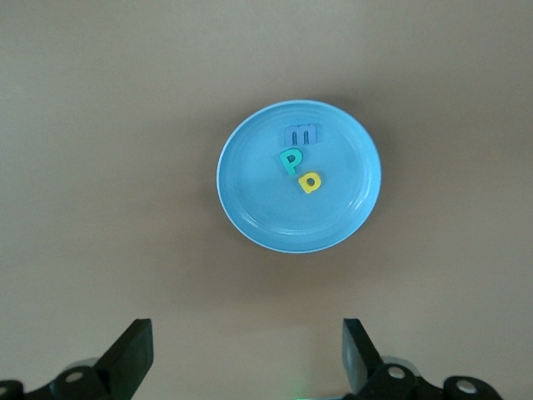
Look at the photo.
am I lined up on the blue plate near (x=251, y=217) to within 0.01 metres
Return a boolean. False
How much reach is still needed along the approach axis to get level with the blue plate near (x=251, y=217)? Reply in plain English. Around 0.26 metres forward.
